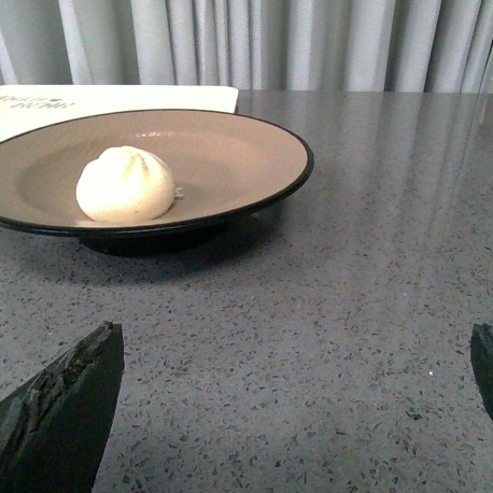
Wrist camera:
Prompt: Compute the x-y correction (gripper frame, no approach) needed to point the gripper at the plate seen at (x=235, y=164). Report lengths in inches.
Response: Left 0.8 inches; down 1.7 inches

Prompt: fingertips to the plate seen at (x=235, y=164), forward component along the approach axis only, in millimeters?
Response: 233 millimeters

